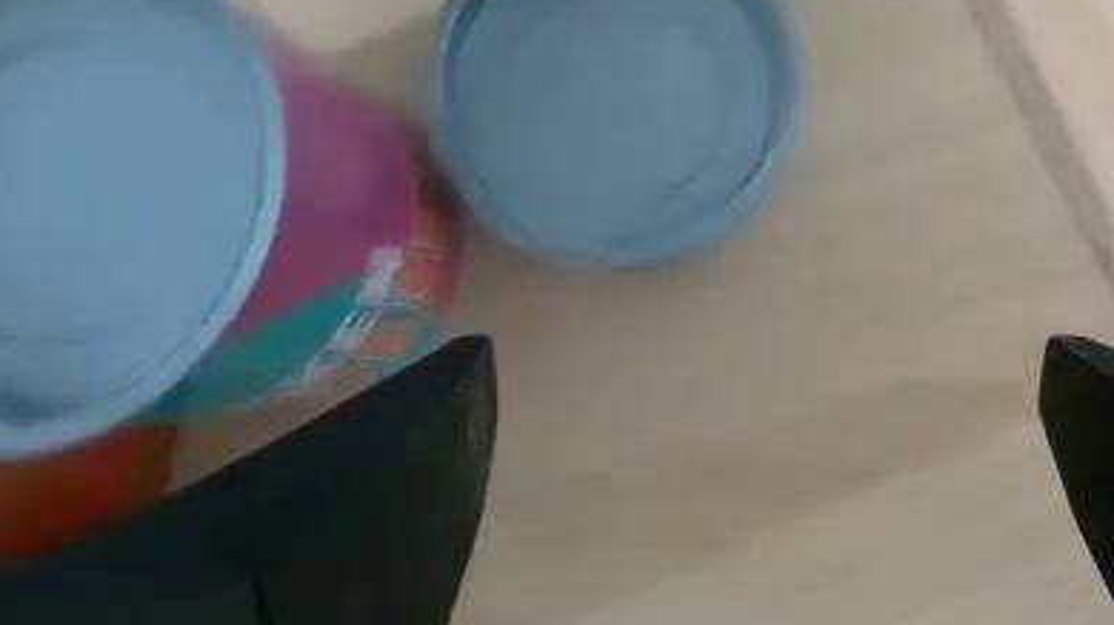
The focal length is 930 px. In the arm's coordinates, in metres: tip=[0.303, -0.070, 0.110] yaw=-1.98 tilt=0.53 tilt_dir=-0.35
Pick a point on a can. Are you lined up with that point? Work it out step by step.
Can: pixel (121, 224)
Going straight down, the gripper lands at: (762, 372)
Offset right in the picture ~ -0.082 m
Offset up in the picture ~ 0.018 m
Picture right, in the arm's axes = (cos(yaw), sin(yaw)) = (cos(-1.98), sin(-1.98)) = (-0.398, -0.917)
Picture up, in the arm's axes = (-sin(yaw), cos(yaw)) = (0.917, -0.398)
Move = offset right * picture right + offset up * picture up = -0.082 * (-0.398, -0.917) + 0.018 * (0.917, -0.398) = (0.049, 0.068) m
Target = tip + move = (0.303, -0.070) + (0.049, 0.068) = (0.352, -0.002) m
Length of the move = sqrt(0.049**2 + 0.068**2) = 0.084 m
Lined up (within 0.02 m)? 0.084 >= 0.02, so no
